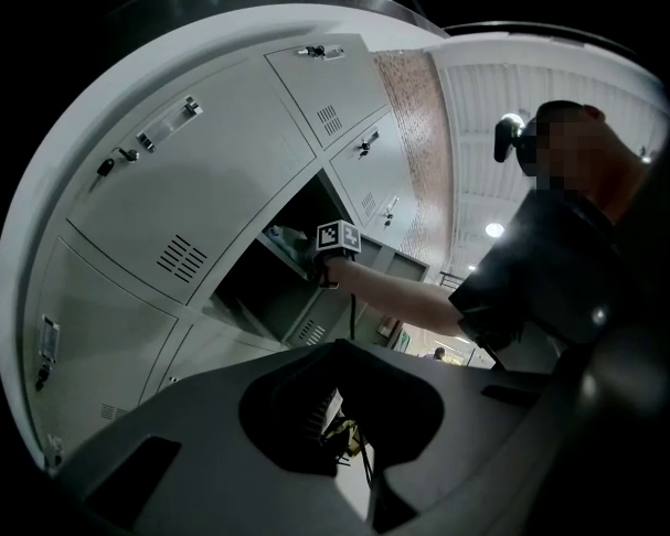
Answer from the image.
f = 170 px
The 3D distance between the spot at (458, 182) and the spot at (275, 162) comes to 14.7 feet.
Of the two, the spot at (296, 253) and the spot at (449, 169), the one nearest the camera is the spot at (296, 253).
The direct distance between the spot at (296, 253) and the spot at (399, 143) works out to 2.1 feet.
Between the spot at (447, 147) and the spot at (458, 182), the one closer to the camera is the spot at (447, 147).
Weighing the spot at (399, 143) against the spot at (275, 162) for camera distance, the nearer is the spot at (275, 162).
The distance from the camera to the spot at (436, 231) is 9.6 feet.
